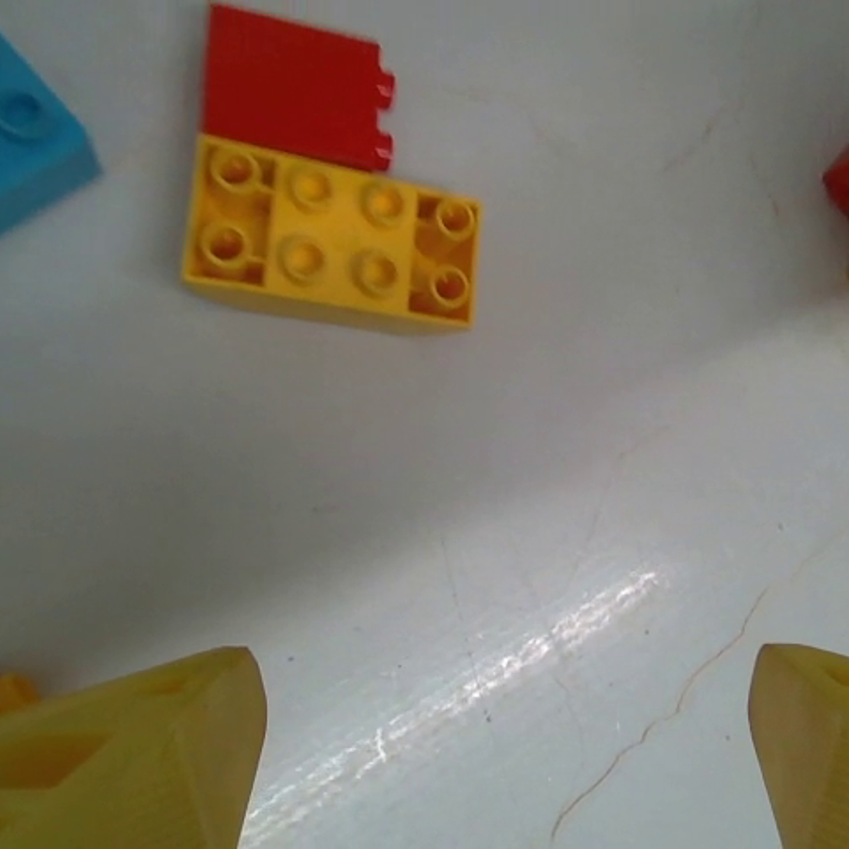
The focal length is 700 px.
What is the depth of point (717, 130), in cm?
22.1
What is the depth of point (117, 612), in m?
0.148
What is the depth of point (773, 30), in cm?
23.4
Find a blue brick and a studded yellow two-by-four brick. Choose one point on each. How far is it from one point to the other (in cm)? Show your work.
Blue brick: pixel (7, 149), depth ≈ 13.0 cm
Studded yellow two-by-four brick: pixel (299, 237), depth ≈ 14.9 cm
Offset across the image ≈ 5.2 cm
Depth offset = 14.9 - 13.0 = 1.9 cm
Total distance = √(offset across the image² + depth offset²) = √(5.2² + 1.9²) = 5.5 cm
